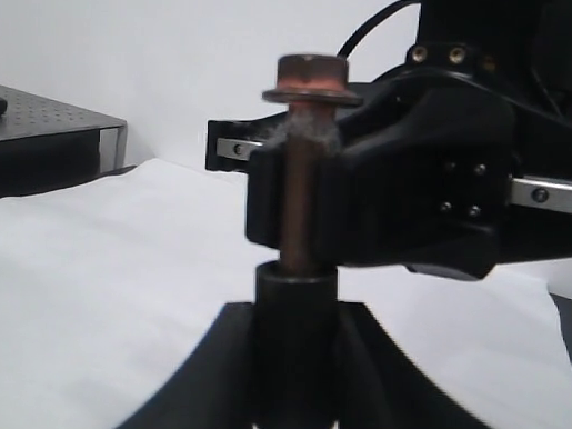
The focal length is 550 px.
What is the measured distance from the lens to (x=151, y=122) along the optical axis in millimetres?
857

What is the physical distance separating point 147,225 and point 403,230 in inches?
20.26

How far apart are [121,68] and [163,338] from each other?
1.823ft

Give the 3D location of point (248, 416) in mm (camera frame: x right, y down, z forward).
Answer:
(-7, 37, 104)

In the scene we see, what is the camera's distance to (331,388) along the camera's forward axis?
0.109 meters

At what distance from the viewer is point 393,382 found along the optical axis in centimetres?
8.4

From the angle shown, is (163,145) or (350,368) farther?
(163,145)

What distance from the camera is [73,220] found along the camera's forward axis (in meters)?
0.596

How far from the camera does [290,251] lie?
10.7 centimetres

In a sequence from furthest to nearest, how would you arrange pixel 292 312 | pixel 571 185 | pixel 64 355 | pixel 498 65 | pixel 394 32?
pixel 394 32, pixel 64 355, pixel 498 65, pixel 571 185, pixel 292 312

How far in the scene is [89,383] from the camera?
0.360 meters

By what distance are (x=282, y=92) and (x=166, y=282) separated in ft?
1.406

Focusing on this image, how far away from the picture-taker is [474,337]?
0.533 m

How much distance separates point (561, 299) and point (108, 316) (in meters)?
0.539

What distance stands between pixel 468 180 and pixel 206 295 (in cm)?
37.4

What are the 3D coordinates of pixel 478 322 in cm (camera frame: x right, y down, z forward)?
(19.4, 10.9, 56.3)

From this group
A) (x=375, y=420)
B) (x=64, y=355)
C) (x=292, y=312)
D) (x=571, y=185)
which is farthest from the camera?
(x=64, y=355)

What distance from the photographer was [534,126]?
0.158 m

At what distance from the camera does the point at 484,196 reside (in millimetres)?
157

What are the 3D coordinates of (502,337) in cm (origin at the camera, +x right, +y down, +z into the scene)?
(21.1, 11.9, 54.5)

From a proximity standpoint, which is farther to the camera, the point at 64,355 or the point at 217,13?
the point at 217,13

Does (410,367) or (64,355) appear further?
(64,355)
